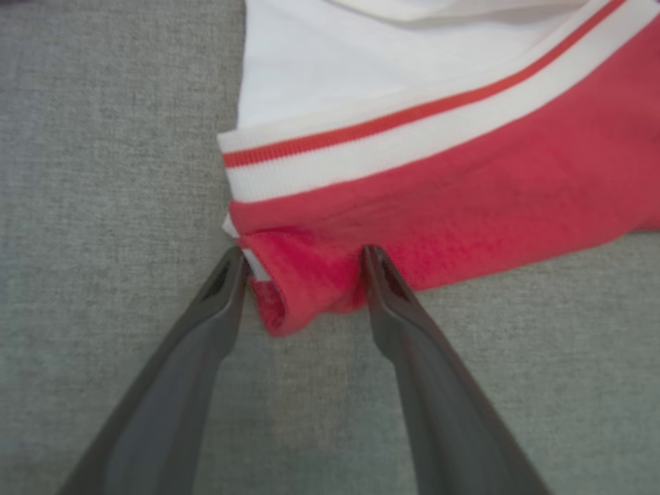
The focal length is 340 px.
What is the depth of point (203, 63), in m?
0.102
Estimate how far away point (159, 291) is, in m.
0.091
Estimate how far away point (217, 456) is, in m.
0.090
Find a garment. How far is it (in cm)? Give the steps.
Position in the image: (487, 170)
Edge pixels: (470, 69), (518, 265)
Apparent size = √((518 − 470)² + (265 − 69)²) = 202 px
Physical size ≈ 6.4 cm
Depth = focal length × physical size ÷ apparent size = 340 × 6.4 ÷ 202 = 10.8 cm
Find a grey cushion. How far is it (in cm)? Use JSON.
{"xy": [45, 108], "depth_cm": 9.4}
